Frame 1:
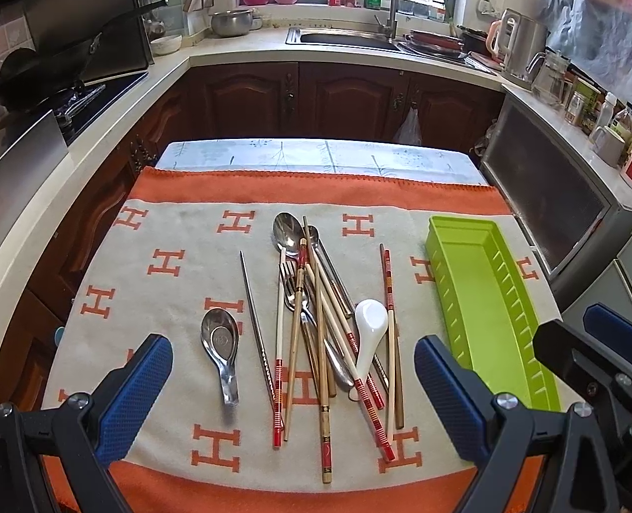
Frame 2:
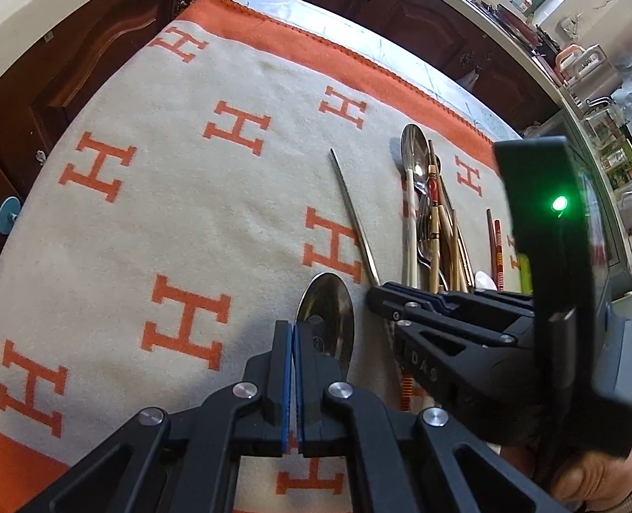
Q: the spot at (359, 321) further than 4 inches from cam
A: yes
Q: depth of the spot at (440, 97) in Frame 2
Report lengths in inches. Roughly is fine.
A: roughly 15 inches
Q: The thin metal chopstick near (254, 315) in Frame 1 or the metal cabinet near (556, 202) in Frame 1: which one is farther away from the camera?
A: the metal cabinet
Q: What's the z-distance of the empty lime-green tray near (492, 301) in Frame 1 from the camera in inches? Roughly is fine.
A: roughly 14 inches
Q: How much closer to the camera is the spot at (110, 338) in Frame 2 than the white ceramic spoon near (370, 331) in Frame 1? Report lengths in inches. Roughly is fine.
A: 7 inches
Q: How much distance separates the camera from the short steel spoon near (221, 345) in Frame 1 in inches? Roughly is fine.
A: roughly 12 inches
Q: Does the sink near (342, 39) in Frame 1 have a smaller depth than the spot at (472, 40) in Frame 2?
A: no
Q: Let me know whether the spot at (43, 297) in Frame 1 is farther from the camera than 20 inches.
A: no
